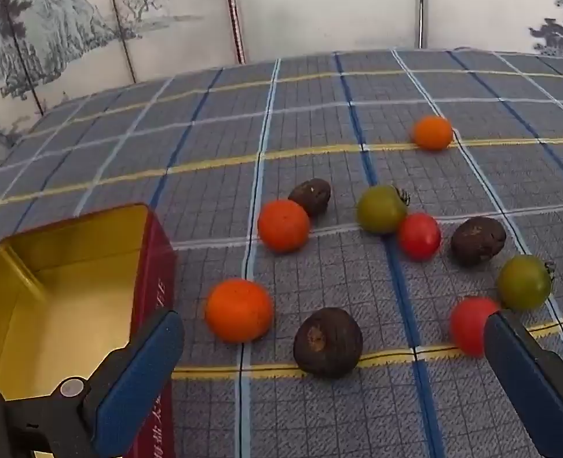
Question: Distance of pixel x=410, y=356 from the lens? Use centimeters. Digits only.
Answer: 18.6

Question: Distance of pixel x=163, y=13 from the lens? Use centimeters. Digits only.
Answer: 88.2

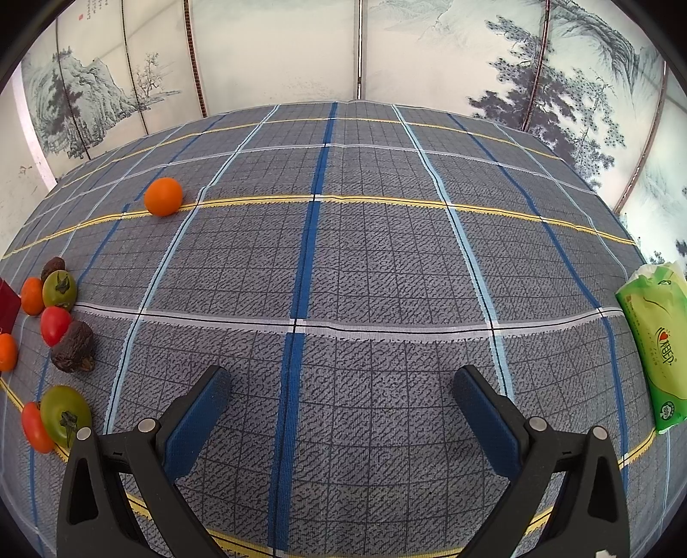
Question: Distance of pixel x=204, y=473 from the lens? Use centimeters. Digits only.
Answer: 8.2

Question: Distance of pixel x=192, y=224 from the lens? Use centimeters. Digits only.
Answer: 17.7

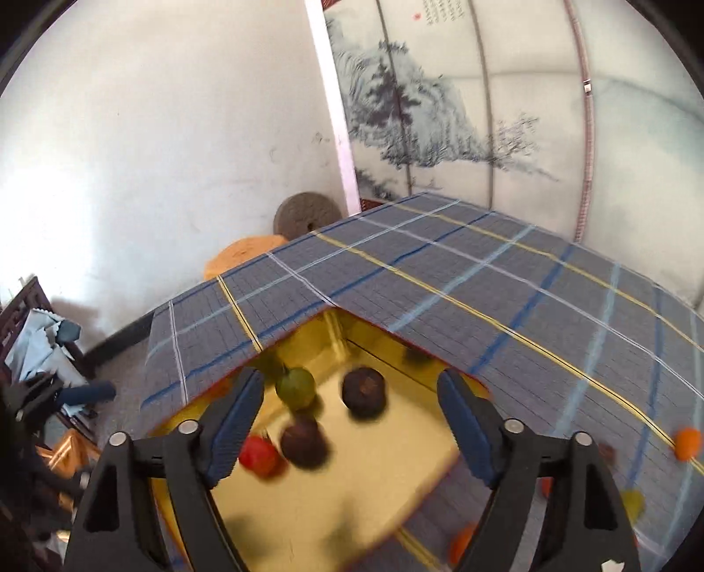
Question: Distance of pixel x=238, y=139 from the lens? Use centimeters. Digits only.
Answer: 127.2

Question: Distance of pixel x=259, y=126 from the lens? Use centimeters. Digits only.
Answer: 130.0

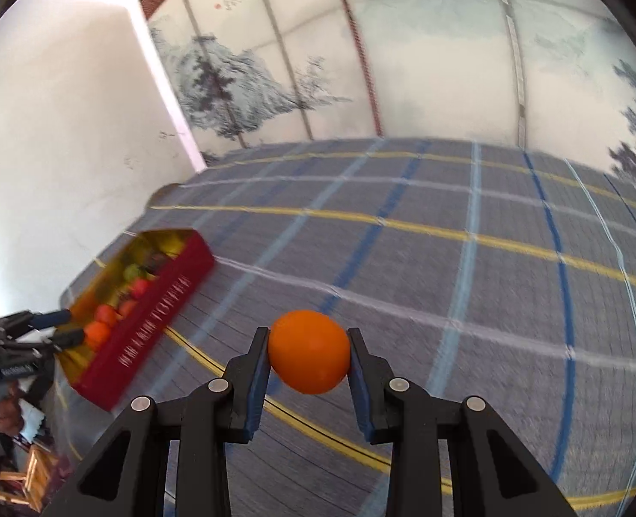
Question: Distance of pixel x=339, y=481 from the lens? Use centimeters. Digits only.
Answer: 10.9

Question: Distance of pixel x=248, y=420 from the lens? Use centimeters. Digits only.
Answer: 6.2

